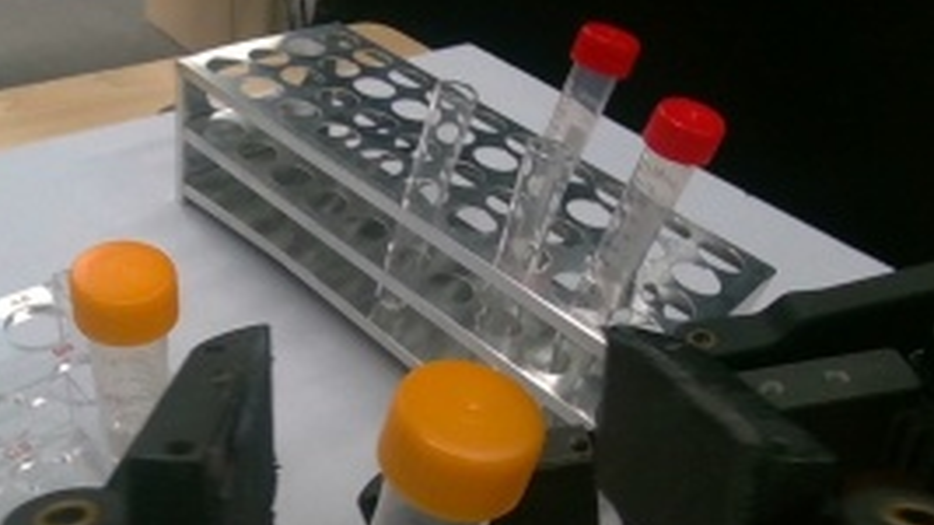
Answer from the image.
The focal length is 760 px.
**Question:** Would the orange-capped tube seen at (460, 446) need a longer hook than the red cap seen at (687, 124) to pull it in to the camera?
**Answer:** no

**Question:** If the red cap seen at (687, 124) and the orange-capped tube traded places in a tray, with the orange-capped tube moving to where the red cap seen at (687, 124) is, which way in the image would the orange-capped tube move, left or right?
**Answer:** right

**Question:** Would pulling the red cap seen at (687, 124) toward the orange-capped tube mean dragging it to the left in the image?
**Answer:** yes

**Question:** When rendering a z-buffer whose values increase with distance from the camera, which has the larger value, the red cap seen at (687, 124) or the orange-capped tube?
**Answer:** the red cap

